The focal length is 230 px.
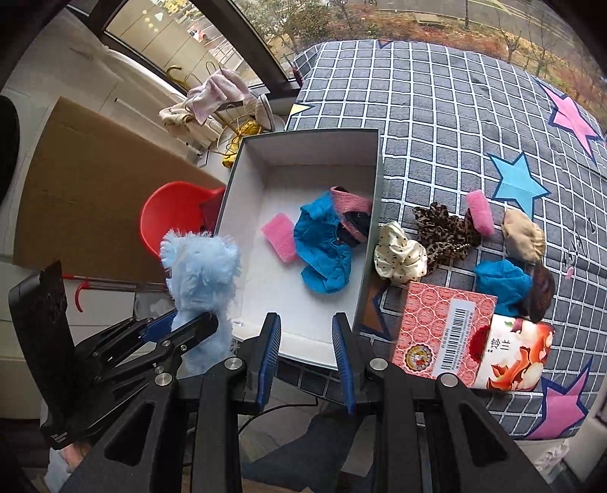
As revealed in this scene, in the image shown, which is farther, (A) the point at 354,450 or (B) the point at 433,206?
(A) the point at 354,450

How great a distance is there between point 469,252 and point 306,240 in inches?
9.31

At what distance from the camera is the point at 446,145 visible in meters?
0.296

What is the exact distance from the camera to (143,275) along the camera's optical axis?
2.668 feet

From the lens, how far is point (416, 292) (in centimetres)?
16.2

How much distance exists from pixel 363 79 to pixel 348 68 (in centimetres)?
5.7

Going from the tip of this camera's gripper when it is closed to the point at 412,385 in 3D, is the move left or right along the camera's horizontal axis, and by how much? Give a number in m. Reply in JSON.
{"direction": "right", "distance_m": 0.037}

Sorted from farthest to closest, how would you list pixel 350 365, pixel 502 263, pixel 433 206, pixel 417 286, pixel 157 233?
pixel 157 233 → pixel 433 206 → pixel 502 263 → pixel 417 286 → pixel 350 365

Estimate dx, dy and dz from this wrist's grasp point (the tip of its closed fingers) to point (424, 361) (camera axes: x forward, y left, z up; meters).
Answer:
(0.020, -0.089, -0.041)

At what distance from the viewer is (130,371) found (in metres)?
0.106

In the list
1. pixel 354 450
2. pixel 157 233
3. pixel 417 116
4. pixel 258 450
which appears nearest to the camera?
pixel 417 116

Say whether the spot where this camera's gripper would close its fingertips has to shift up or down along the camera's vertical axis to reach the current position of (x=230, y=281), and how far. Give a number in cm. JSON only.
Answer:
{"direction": "up", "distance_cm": 2.0}

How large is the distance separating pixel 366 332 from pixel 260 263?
0.200m

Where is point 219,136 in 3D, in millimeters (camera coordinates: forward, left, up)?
(1211, 527, 748)

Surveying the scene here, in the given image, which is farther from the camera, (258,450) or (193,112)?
(258,450)

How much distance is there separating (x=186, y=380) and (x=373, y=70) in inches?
21.84

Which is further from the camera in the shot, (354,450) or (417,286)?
(354,450)

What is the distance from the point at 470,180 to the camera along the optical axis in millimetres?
277

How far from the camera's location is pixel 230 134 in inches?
46.69

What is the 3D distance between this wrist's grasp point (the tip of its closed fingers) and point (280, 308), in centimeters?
23.4

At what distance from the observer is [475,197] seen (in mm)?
220

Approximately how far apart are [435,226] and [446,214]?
24 mm

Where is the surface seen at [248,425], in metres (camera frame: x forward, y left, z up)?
(0.931, 0.288, -0.832)

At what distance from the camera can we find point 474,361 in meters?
0.135

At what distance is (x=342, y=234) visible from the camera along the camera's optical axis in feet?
0.990

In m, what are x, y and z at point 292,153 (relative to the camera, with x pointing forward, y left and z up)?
(0.344, 0.021, 0.168)

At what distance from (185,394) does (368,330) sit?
28.2 cm
